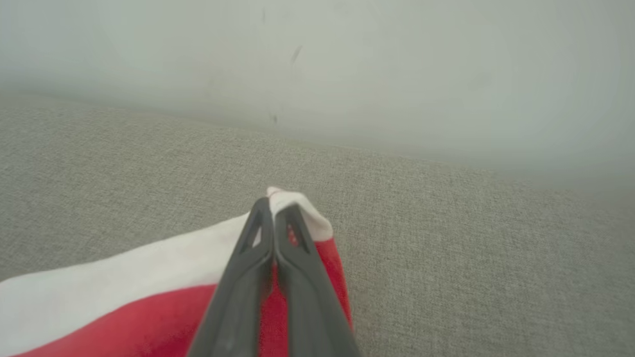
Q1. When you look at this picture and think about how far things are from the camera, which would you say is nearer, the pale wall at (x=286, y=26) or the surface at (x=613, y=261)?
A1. The surface at (x=613, y=261)

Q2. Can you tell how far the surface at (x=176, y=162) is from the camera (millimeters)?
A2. 219 millimeters

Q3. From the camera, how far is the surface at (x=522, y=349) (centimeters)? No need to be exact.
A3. 14 centimeters

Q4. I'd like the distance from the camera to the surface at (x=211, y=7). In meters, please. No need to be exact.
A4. 0.33 meters

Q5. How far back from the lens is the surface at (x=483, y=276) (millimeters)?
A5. 166 millimeters

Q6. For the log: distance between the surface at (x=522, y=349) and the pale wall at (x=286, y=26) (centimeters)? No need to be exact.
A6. 32 centimeters

